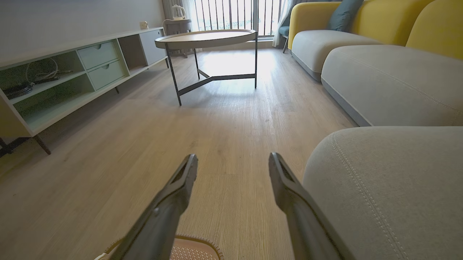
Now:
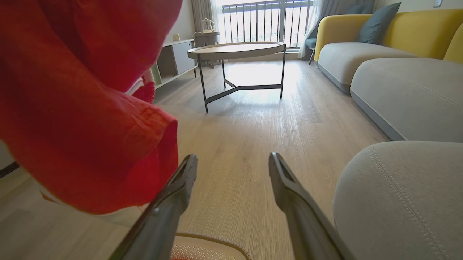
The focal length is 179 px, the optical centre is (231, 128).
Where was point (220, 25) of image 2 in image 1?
[191, 12]
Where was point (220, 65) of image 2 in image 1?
[193, 55]
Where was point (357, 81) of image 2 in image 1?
[326, 69]
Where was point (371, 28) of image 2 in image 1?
[341, 15]
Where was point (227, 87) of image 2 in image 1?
[201, 78]
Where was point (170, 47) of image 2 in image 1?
[137, 35]
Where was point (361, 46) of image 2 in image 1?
[330, 34]
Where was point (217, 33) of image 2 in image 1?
[188, 20]
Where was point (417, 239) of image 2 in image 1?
[371, 225]
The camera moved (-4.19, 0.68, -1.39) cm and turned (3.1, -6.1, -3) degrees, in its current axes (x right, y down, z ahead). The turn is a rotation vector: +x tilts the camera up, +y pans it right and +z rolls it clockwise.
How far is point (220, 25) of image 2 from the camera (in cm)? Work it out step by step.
Match in image 1: (191, 12)
Lens distortion: small
Without the rotation = (191, 12) rotated by (-3.1, 6.1, 3) degrees = (217, 26)
Shift in x = 217 − 220 = -3 px, too small to triangulate
Depth ≈ 326.5 cm
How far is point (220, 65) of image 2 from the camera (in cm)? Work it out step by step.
Match in image 1: (193, 55)
Lens distortion: small
Without the rotation = (193, 55) rotated by (-3.1, 6.1, 3) degrees = (217, 66)
Shift in x = 217 − 220 = -3 px, too small to triangulate
Depth ≈ 314.7 cm
